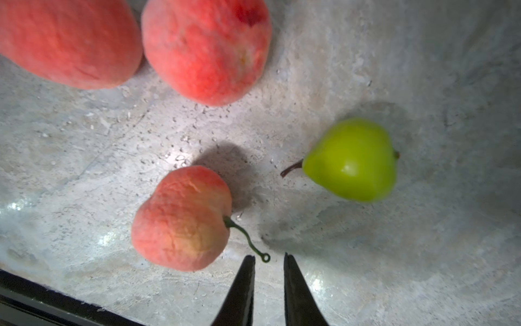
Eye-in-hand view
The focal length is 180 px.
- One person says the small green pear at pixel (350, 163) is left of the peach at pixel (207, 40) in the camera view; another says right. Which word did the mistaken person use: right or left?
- left
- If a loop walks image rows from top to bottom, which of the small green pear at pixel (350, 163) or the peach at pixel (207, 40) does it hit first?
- the peach
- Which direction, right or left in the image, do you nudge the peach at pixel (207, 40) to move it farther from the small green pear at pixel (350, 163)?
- left
